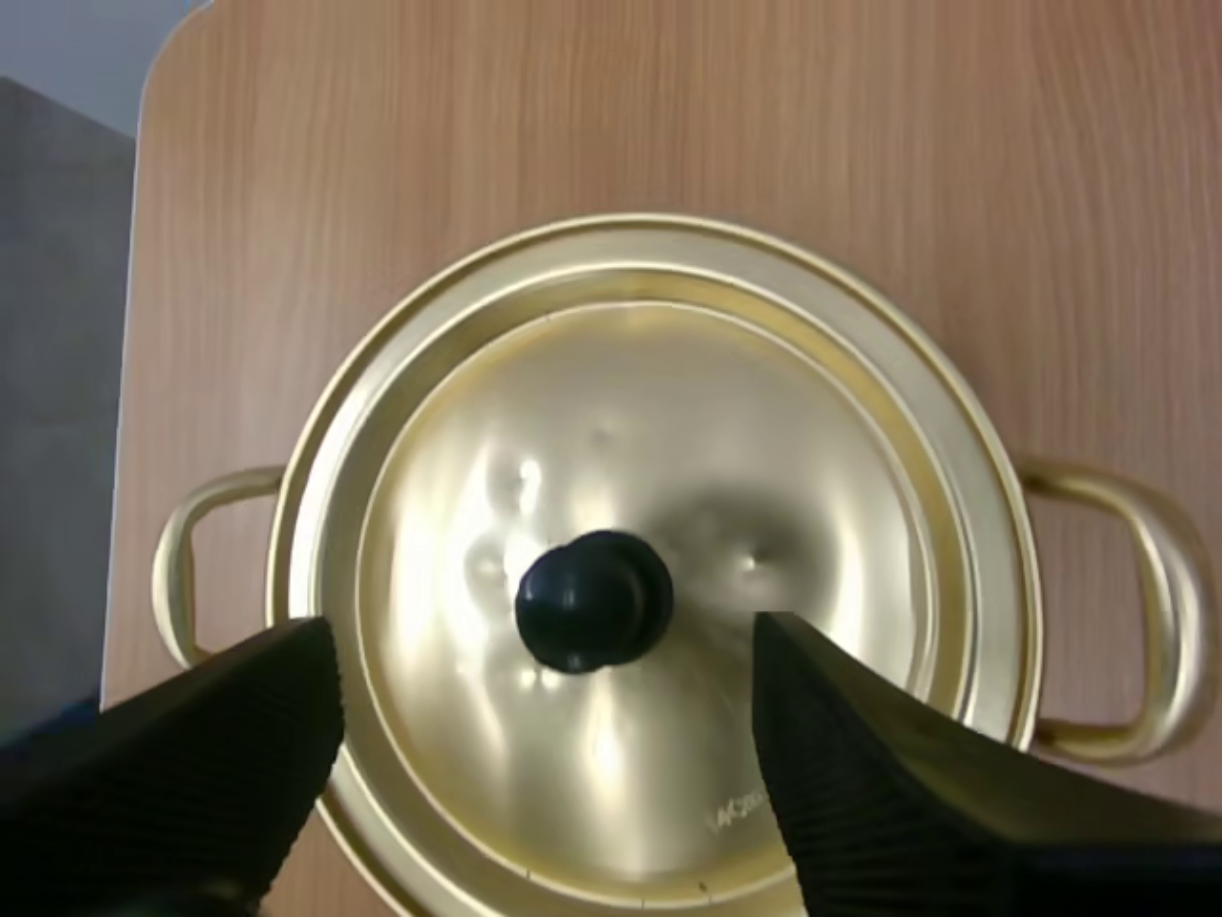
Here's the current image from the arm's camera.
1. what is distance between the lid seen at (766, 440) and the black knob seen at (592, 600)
5.2 cm.
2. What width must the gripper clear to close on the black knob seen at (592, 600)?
3.2 cm.
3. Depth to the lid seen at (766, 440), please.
15.8 cm.
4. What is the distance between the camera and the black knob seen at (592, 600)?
13.4 cm.
